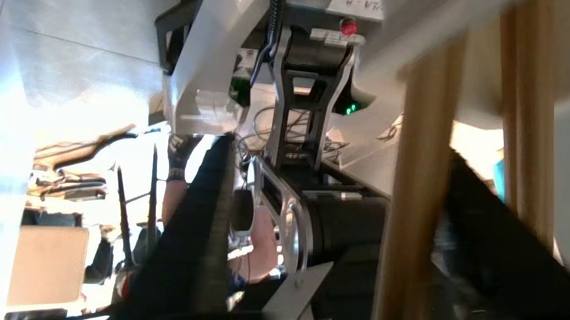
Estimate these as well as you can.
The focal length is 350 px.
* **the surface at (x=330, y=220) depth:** 0.468 m
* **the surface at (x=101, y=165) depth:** 1.598 m
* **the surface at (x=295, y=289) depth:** 0.382 m
